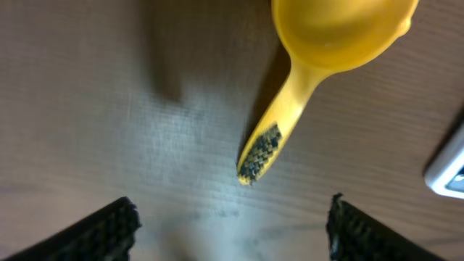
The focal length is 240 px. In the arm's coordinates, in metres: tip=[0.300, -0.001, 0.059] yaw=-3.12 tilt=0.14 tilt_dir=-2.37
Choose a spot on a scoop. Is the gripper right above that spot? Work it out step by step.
Scoop: at (336, 32)
Going straight down, the gripper lands at: (221, 143)
Offset right in the picture ≈ 0.065 m
Offset up in the picture ≈ 0.071 m
Picture right, in the arm's axes = (cos(yaw), sin(yaw)) = (cos(-3.12), sin(-3.12)) = (-1.000, -0.022)
Picture up, in the arm's axes = (-sin(yaw), cos(yaw)) = (0.022, -1.000)
Move = offset right × picture right + offset up × picture up = 0.065 × (-1.000, -0.022) + 0.071 × (0.022, -1.000) = (-0.063, -0.072) m
New position = tip + move = (0.300, -0.001) + (-0.063, -0.072) = (0.237, -0.073) m
Distance to move = √((-0.063)² + (-0.072)²) = 0.096 m
Lined up (within 0.02 m)? 0.096 ≥ 0.02, so no
